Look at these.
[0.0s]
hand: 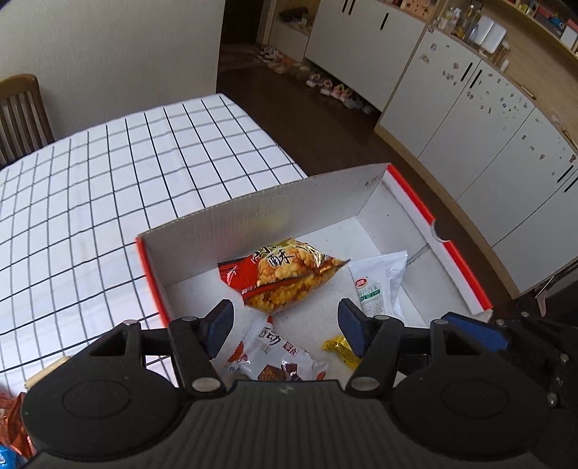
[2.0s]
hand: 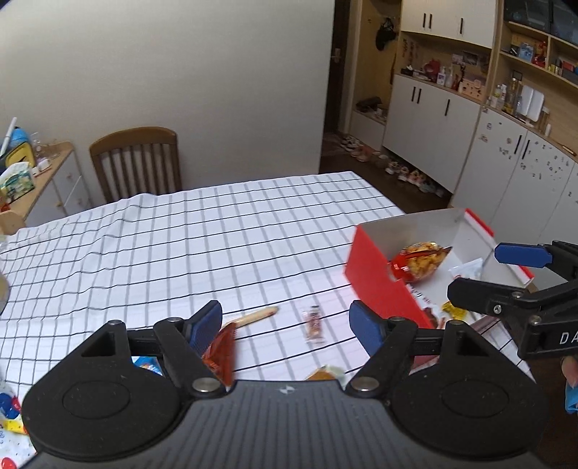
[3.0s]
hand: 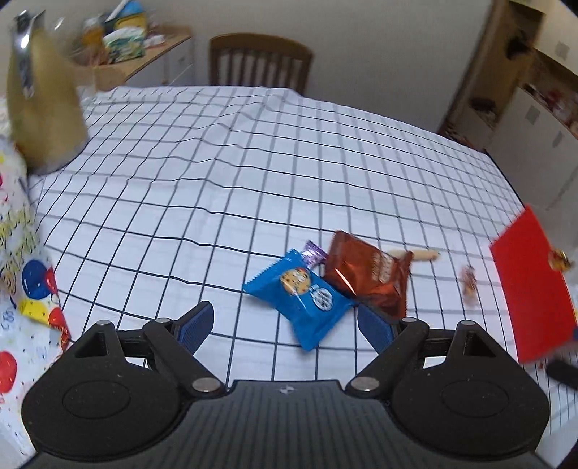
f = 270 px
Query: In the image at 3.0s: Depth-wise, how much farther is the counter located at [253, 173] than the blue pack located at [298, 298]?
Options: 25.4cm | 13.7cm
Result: 13.7cm
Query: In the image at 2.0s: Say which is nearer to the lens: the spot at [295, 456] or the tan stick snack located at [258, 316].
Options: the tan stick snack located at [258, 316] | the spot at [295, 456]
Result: the spot at [295, 456]
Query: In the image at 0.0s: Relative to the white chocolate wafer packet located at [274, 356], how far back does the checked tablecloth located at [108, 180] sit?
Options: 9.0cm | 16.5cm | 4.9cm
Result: 9.0cm
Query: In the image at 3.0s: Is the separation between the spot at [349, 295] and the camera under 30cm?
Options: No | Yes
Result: Yes
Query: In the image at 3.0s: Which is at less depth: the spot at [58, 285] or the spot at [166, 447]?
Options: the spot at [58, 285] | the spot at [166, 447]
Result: the spot at [166, 447]
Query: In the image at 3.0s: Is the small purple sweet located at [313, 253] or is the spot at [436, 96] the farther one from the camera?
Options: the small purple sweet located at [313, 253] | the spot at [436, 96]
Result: the spot at [436, 96]
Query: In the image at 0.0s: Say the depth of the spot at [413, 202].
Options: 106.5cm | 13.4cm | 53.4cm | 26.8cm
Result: 26.8cm
